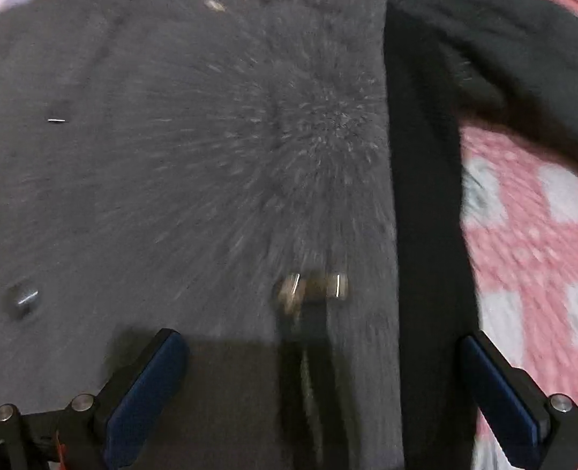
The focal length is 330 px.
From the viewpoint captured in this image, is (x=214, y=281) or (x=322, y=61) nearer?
(x=214, y=281)

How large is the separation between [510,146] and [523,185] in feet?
0.10

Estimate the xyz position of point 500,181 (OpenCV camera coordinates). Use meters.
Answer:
(0.125, -0.032, 0.167)

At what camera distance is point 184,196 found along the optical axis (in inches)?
5.24

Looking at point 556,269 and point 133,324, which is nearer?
point 133,324

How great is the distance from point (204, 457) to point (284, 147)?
0.13 metres

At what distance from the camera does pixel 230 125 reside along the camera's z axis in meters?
0.14

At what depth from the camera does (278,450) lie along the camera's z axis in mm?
103

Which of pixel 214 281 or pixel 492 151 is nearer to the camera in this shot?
pixel 214 281

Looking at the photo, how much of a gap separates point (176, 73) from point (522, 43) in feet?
0.66

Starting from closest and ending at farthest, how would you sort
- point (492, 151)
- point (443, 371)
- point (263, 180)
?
point (443, 371), point (263, 180), point (492, 151)

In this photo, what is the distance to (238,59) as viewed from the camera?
5.92 inches

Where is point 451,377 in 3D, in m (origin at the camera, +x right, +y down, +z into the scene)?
(0.061, 0.055, 0.107)

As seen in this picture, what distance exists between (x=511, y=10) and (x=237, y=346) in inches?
9.53

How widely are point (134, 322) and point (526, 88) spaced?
0.23m

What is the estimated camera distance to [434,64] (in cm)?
14.6

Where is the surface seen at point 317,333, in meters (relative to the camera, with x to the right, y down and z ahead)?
(0.010, 0.035, 0.115)

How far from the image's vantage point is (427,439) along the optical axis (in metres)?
0.10

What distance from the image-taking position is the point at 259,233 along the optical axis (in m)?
0.13

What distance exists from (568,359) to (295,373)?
6.25 inches

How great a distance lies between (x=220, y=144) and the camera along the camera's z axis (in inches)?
5.44

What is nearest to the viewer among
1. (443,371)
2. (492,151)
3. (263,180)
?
(443,371)

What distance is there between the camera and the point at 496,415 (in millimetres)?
73
